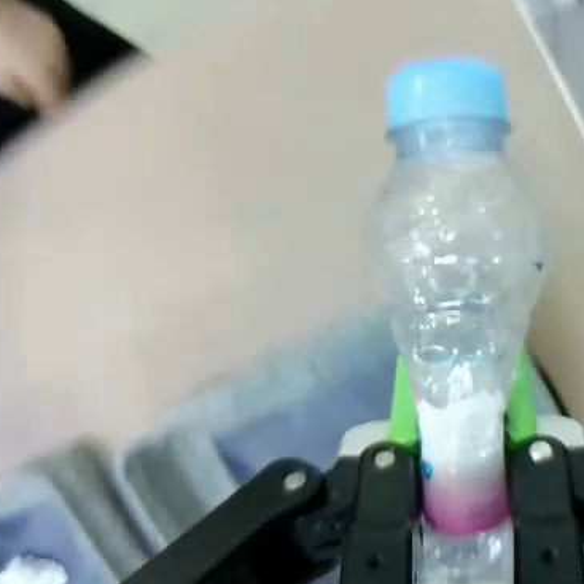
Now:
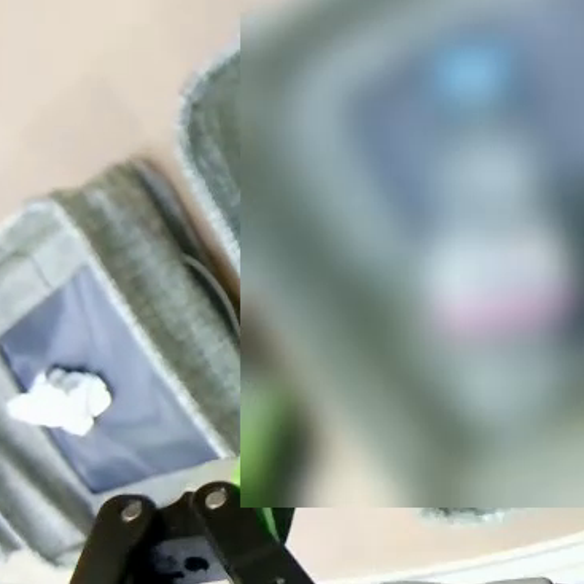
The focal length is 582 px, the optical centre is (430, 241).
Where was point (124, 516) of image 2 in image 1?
on the gripper
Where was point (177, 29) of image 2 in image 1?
[110, 361]
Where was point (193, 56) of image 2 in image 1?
[121, 381]
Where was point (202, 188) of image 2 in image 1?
[133, 494]
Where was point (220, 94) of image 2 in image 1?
[139, 440]
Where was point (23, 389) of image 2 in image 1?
out of view
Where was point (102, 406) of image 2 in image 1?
out of view
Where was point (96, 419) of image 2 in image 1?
out of view
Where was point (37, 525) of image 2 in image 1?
out of view
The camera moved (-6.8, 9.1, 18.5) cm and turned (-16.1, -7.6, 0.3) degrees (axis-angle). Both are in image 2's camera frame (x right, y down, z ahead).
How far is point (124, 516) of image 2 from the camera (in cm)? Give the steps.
In image 1: it moves with the camera, so can't triangulate
Depth ≈ 9.0 cm
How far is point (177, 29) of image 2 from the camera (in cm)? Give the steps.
In image 1: (110, 361)
Lens distortion: too large to triangulate
Depth ≈ 28.4 cm
